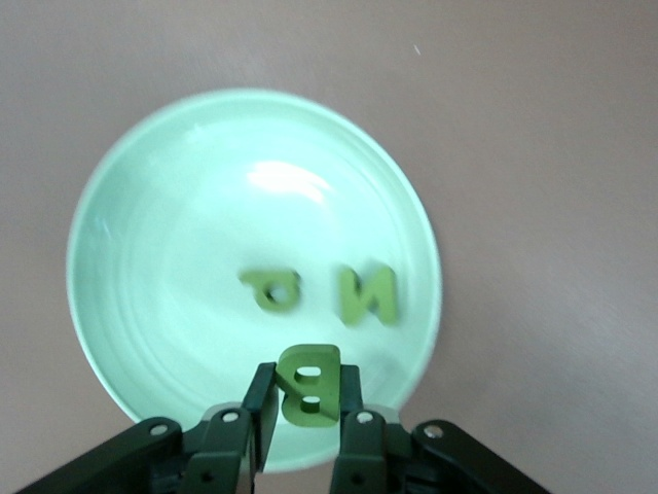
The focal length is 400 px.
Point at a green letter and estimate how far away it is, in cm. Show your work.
Location: (321, 401)
Edge pixels: (308, 345), (308, 426)
Apparent span = 426 - 345 = 81 px
Physical span: about 3.1 cm
Distance = focal length * physical span / apparent span = 400 * 3.1 / 81 = 15.3 cm
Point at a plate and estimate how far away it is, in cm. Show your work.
Location: (236, 184)
Edge pixels: (67, 272), (434, 238)
Apparent span = sqrt((434 - 67)^2 + (272 - 238)^2) = 369 px
Physical span: about 19.6 cm
Distance = focal length * physical span / apparent span = 400 * 19.6 / 369 = 21.2 cm
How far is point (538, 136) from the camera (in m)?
0.21
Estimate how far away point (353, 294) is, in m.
0.21
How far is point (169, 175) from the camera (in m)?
0.22
